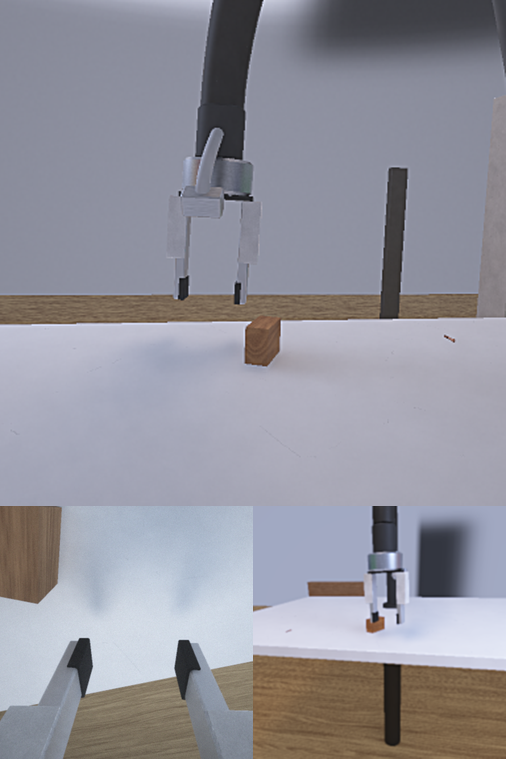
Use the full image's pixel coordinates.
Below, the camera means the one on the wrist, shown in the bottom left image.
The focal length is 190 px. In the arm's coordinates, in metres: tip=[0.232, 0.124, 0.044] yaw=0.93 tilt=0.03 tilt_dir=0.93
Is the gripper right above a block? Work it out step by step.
Block: at (25, 547)
Spot straight below the gripper: (132, 619)
Offset right in the image ≈ -0.063 m
Offset up in the image ≈ 0.071 m
Image right, in the arm's axes = (cos(yaw), sin(yaw)) = (cos(0.93), sin(0.93)) = (0.598, 0.802)
Image up, in the arm's axes = (-sin(yaw), cos(yaw)) = (-0.802, 0.598)
Move = offset right * image right + offset up * image up = -0.063 * (0.598, 0.802) + 0.071 * (-0.802, 0.598) = (-0.095, -0.008) m
Target = tip + move = (0.232, 0.124) + (-0.095, -0.008) = (0.137, 0.116) m
Distance to move = sqrt((-0.095)^2 + (-0.008)^2) = 0.095 m
Lined up (within 0.02 m)? 0.095 >= 0.02, so no
